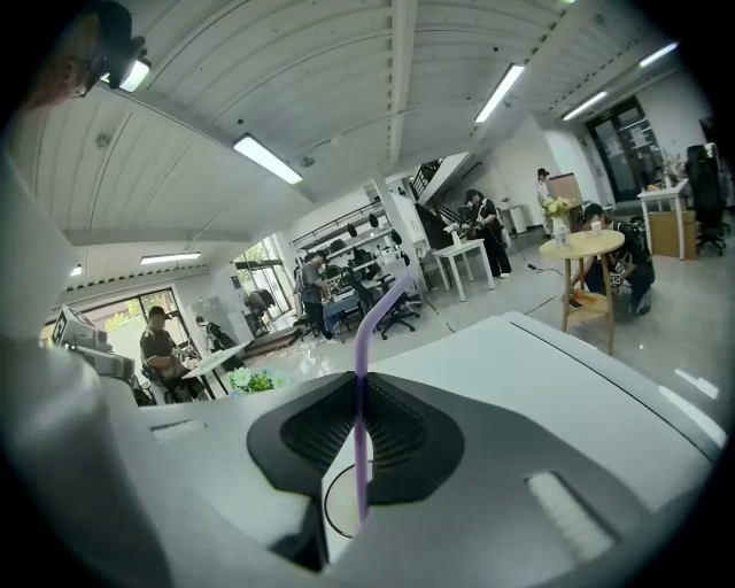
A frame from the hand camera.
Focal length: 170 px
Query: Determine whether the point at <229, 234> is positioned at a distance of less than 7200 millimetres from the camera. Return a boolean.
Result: true
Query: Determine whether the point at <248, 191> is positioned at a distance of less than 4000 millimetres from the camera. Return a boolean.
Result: true
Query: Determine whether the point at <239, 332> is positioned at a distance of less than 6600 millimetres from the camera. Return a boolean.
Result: true
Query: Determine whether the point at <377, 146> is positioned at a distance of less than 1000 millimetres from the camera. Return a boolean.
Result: false
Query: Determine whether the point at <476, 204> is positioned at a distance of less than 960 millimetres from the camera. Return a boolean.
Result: false
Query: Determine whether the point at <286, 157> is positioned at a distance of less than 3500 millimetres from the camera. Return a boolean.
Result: true
